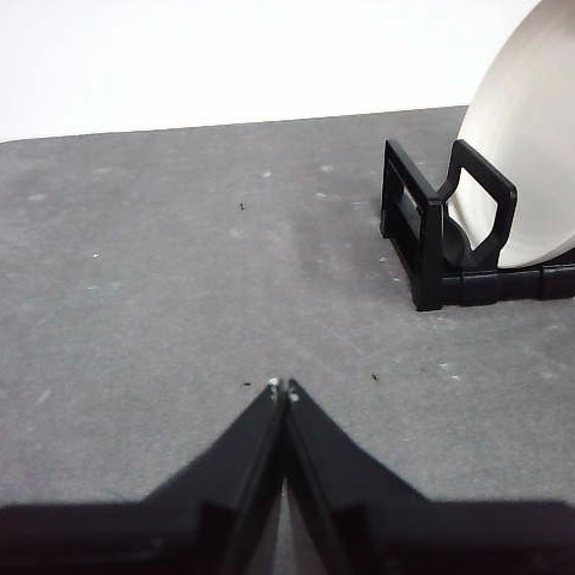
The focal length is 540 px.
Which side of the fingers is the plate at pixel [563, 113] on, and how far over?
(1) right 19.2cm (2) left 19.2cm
1

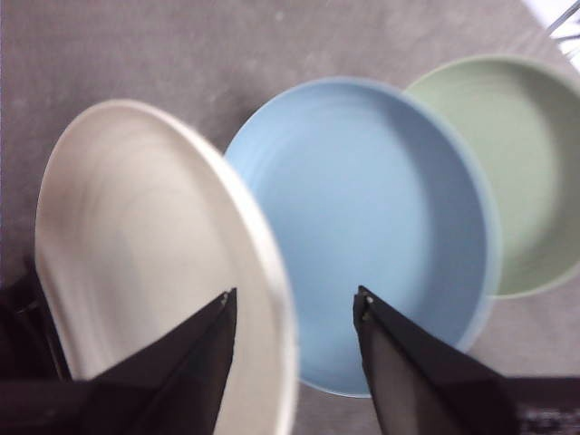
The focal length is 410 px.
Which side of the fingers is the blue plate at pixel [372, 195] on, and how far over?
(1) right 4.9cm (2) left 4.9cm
1

